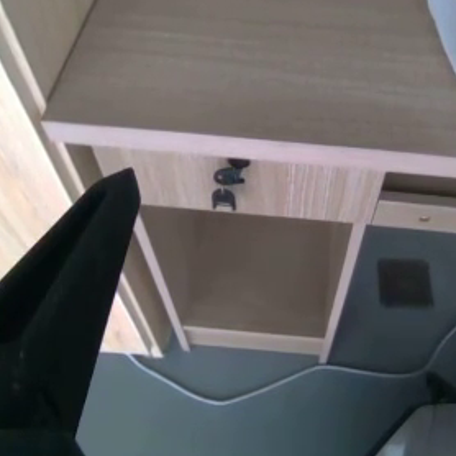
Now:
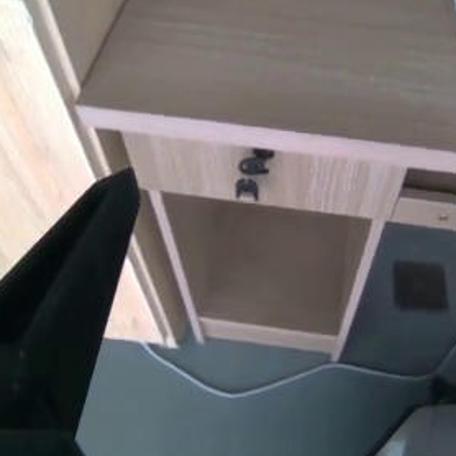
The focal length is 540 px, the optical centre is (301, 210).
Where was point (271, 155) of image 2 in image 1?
[246, 164]
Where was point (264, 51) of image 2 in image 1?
[236, 58]
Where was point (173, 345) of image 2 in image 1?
[158, 354]
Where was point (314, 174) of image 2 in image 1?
[291, 182]
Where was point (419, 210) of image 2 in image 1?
[399, 213]
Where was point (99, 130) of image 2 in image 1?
[68, 145]
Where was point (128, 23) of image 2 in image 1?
[94, 33]
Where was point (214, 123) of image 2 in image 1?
[186, 134]
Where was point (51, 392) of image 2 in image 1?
on the gripper
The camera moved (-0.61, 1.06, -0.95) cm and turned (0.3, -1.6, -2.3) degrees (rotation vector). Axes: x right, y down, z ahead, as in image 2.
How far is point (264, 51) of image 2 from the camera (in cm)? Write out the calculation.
In image 1: (236, 58)
Lens distortion: small
With the camera's turn undone = (236, 58) rotated by (-0.3, 1.6, 2.3) degrees = (257, 59)
Shift in y = 59 - 51 = 8 px, too small to triangulate
Estimated depth ~ 53.4 cm
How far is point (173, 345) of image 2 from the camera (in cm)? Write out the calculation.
In image 1: (158, 354)
Lens distortion: small
With the camera's turn undone = (158, 354) rotated by (-0.3, 1.6, 2.3) degrees = (168, 350)
Shift in x = 168 - 173 = -5 px, too small to triangulate
Estimated depth ~ 104.1 cm
